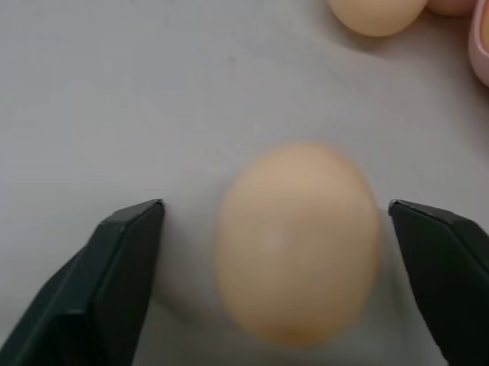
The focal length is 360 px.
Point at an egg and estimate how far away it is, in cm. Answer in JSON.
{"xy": [298, 240], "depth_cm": 7.6}
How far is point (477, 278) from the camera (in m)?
0.065
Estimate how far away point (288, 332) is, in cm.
7.5
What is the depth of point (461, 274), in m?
0.069
